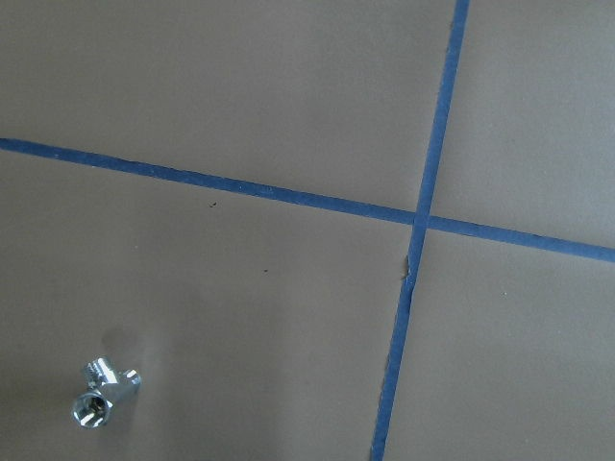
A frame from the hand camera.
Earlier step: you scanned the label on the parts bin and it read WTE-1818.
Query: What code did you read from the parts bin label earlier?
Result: The parts bin label read WTE-1818.
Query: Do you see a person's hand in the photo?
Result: No, there is no hand in view.
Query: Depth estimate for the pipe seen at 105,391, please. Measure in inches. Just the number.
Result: 11.6
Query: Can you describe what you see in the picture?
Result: A small, shiny, silver-coloured metal fitting with tube-like branches lies on large greyish tiles separated by blue lines.
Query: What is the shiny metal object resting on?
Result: It is resting on a tiled surface.
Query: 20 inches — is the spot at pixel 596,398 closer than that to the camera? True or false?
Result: True
